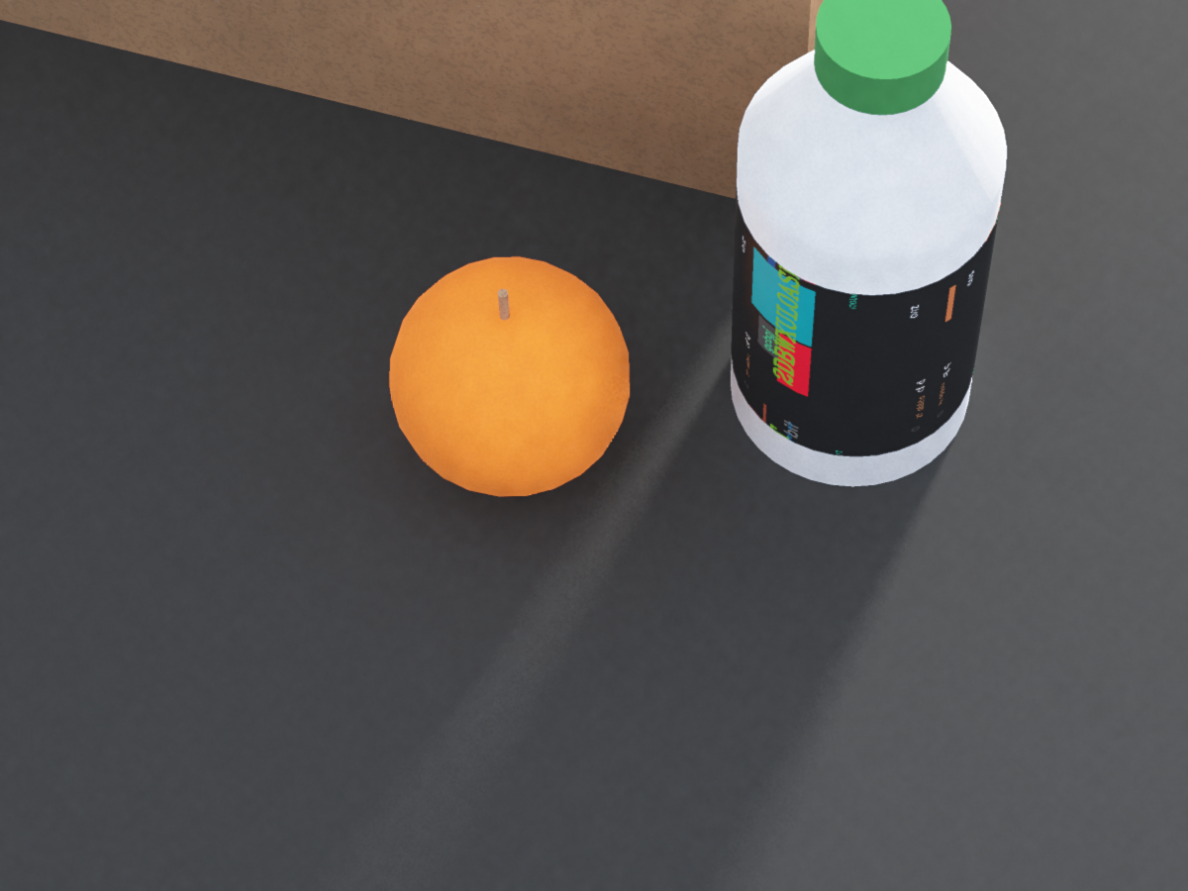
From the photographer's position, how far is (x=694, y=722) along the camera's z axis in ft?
2.460

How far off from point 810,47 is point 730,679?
16.2cm

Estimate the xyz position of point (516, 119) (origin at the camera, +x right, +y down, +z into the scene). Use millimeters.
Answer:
(-21, -90, 832)

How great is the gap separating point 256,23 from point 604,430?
0.542 feet

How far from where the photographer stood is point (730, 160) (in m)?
0.817

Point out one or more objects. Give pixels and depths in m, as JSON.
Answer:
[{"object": "bottle", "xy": [863, 246], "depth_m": 0.693}]

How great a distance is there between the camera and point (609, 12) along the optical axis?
0.779m

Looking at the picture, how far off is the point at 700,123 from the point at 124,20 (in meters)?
0.169

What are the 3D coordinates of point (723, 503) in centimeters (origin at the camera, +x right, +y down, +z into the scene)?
(3.3, 1.5, 78.2)

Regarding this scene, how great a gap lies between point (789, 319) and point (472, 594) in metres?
0.112

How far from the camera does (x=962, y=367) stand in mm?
759

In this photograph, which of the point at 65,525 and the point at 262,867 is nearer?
the point at 262,867

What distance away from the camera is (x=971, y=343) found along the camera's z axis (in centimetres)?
75.5

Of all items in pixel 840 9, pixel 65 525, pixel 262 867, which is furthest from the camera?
pixel 65 525

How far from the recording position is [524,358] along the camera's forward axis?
0.741 m

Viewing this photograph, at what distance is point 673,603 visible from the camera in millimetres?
767

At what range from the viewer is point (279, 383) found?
804 mm

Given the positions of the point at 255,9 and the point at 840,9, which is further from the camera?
the point at 255,9
